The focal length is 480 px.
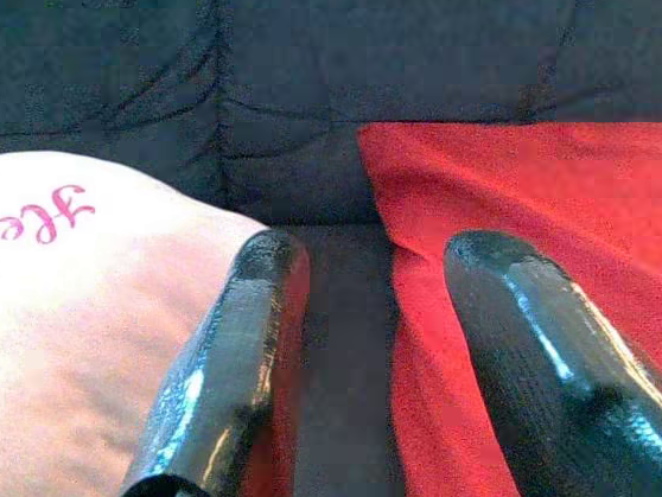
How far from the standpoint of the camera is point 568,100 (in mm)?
508

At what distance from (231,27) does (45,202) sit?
11.81 inches

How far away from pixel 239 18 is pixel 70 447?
17.98 inches

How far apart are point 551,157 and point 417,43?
0.185 metres

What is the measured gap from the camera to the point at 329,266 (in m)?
0.507

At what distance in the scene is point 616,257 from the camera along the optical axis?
326 millimetres

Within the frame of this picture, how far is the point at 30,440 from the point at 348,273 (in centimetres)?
31.2

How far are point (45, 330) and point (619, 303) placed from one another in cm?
35.4

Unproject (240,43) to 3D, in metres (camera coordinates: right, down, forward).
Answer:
(-0.103, -0.232, 0.535)

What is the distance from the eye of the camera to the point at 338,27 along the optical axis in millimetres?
509

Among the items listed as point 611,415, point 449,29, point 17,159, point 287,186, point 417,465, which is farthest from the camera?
point 287,186

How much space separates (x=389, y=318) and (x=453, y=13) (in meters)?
0.322

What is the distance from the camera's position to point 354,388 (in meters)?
0.381

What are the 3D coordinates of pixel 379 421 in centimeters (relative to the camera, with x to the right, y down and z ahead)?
(3.5, 12.9, 35.6)

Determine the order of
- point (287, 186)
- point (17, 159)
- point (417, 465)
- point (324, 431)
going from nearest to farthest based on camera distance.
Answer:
point (417, 465), point (324, 431), point (17, 159), point (287, 186)

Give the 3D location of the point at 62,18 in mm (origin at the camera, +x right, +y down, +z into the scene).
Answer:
(-302, -258, 528)

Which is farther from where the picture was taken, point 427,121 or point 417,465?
point 427,121

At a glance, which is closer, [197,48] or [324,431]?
[324,431]

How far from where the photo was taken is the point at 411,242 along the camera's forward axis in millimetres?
410

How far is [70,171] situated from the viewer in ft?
1.299

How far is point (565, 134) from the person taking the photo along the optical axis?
472 millimetres

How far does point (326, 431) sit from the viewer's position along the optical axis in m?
0.357

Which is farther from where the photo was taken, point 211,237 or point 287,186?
point 287,186
